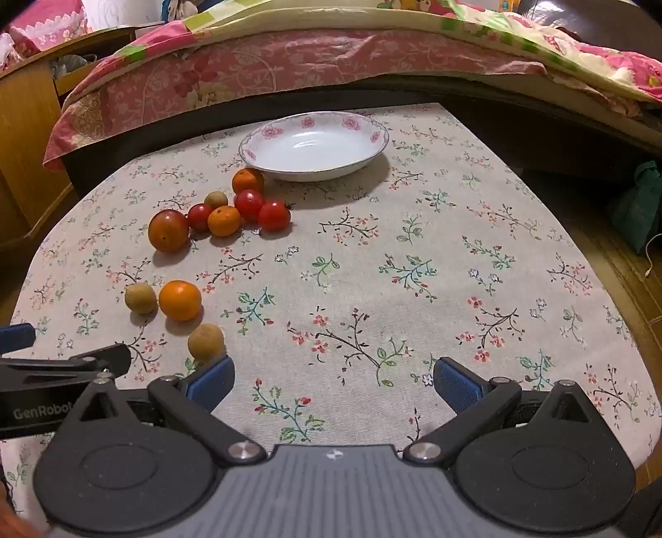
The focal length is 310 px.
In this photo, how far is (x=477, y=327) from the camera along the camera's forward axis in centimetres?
20.9

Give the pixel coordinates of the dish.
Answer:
[375,143]

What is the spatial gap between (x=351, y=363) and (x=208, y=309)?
122 millimetres

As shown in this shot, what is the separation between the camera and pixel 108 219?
1.069 feet

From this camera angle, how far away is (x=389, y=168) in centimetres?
35.0

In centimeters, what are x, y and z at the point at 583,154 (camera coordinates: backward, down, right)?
(-55.1, -34.6, 64.7)

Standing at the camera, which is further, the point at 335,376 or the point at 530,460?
the point at 335,376

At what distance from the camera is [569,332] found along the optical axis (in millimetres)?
197

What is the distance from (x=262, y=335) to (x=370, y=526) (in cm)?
18.8

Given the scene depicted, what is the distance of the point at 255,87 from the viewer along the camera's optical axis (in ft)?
1.374

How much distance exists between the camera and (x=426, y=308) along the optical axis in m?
0.222

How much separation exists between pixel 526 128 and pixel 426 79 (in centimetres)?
26.2

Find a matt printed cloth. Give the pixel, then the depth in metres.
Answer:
(372, 265), 0.254 metres

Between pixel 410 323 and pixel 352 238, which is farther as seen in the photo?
pixel 352 238

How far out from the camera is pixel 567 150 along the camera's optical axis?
54.6cm

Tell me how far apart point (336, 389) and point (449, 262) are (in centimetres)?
14.3

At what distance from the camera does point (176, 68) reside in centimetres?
37.4

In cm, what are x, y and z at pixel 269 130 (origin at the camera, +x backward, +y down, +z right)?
(-38.5, -21.8, -9.1)

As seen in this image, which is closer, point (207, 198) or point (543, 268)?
point (543, 268)
